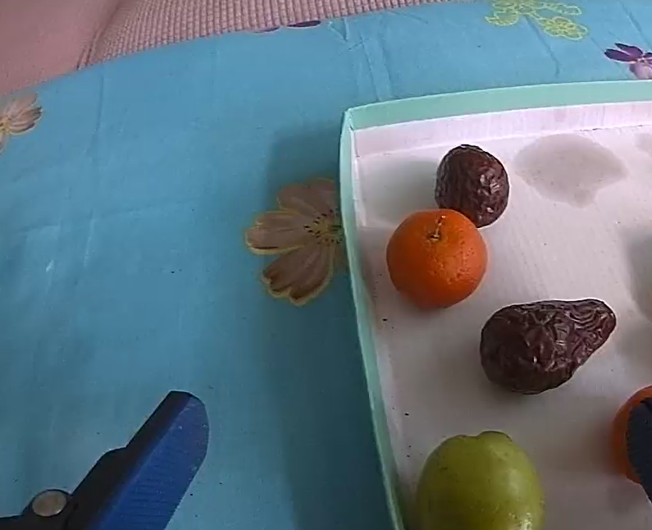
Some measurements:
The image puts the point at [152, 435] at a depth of 95 mm.
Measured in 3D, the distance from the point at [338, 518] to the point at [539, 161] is 191 mm.
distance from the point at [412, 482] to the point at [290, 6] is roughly 382 mm
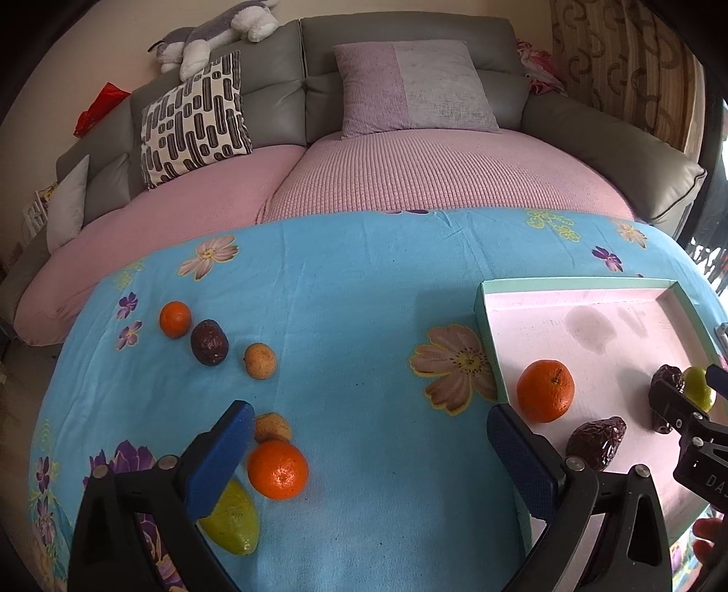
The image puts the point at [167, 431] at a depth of 165 mm.
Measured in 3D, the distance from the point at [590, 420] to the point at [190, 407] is 296 mm.
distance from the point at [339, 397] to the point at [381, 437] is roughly 39 mm
